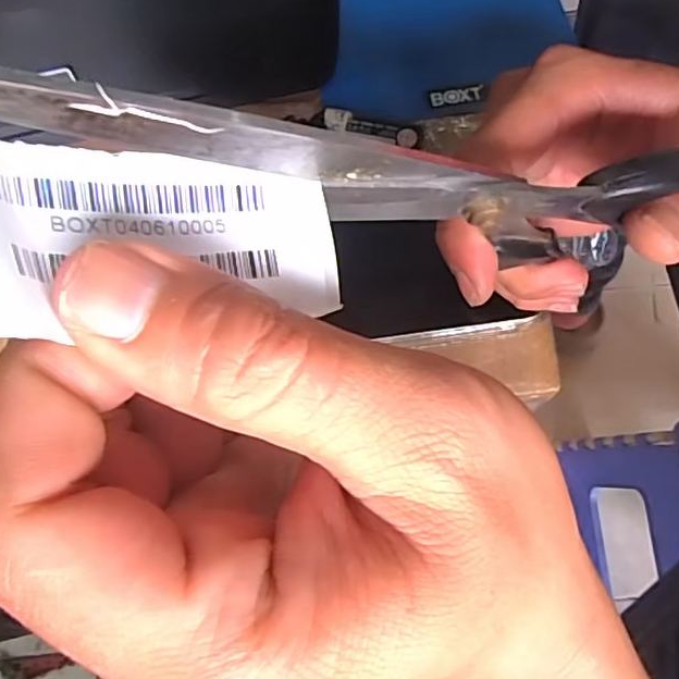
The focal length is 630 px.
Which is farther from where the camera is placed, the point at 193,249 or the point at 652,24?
the point at 652,24

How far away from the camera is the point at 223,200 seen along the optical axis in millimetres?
114

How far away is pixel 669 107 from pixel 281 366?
17.2 centimetres

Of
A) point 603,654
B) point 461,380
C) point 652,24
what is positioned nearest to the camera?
point 461,380

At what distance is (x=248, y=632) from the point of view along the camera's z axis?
0.086 m

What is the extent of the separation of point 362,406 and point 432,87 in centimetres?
27.5

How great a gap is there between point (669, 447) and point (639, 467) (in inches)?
1.98

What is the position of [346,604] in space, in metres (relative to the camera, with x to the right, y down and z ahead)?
(0.001, 0.038, 0.091)

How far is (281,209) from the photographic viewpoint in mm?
117

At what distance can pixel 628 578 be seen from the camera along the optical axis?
760mm

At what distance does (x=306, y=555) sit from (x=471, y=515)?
0.088 feet

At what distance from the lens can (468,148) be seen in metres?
0.185

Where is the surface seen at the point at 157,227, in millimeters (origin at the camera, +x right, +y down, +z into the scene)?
(-31, -19, 109)

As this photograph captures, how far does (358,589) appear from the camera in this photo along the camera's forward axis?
0.092m

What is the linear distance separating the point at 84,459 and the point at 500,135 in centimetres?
14.9

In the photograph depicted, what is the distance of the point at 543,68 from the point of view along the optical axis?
0.195m

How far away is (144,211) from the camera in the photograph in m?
0.108

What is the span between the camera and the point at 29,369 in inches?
3.53

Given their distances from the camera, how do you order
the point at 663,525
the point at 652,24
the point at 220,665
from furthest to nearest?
the point at 663,525, the point at 652,24, the point at 220,665

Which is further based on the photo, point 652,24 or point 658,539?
point 658,539

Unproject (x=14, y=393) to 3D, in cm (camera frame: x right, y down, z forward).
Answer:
(-4.4, 0.7, 8.8)

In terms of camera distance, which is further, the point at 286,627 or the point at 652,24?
the point at 652,24

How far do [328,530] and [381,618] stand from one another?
15 mm
